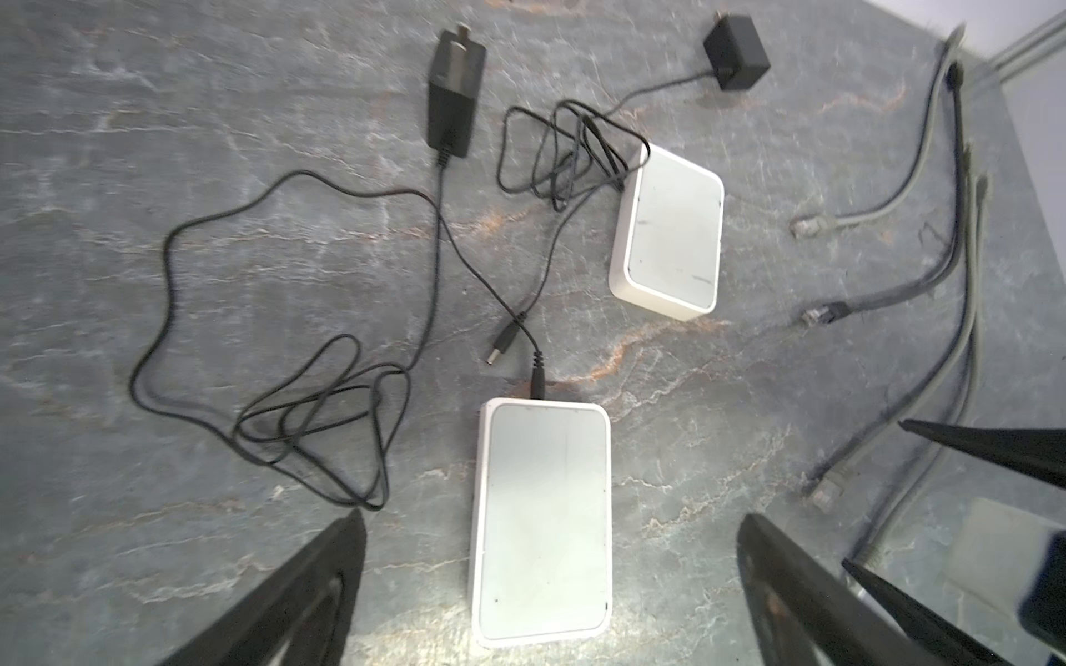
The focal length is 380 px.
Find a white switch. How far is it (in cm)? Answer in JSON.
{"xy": [542, 576], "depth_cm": 18.1}
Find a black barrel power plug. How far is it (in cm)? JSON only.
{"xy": [536, 383], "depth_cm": 21.4}
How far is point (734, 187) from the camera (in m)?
0.311
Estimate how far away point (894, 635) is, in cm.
6.1
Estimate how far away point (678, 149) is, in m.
0.302
